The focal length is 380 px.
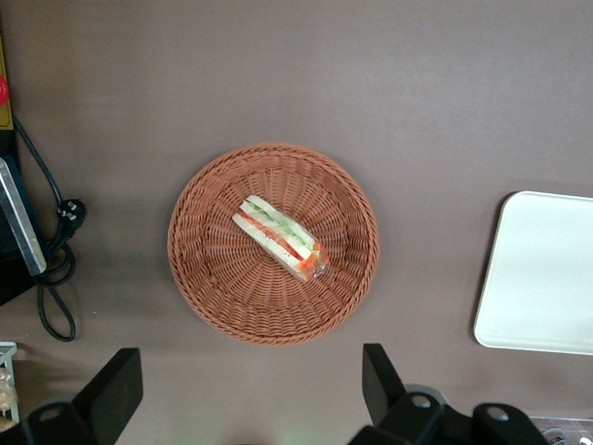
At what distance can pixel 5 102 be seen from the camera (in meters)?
0.510

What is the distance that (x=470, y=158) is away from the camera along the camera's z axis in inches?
22.15

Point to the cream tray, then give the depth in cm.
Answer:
[552,278], 60.9 cm

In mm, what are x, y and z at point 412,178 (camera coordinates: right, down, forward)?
(174, -67, 567)

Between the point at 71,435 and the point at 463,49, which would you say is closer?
the point at 71,435

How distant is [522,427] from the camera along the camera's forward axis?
0.303ft

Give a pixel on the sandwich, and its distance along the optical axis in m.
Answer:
(279, 237), 0.478 m

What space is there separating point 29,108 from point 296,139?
1.233ft

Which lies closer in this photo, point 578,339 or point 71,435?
point 71,435

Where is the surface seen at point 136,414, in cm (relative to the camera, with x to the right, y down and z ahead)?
(-27.6, 32.9, 64.8)

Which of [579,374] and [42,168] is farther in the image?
[579,374]

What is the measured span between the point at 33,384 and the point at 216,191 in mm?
459

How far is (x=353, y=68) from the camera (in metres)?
0.529

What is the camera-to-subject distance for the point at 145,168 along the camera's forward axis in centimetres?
55.3

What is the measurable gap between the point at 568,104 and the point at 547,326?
35.9 cm

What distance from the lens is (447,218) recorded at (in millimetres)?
583

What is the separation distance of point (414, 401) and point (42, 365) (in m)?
0.710

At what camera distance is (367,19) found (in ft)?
1.691

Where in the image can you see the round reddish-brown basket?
(196,278)

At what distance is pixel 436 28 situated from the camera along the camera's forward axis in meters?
0.521
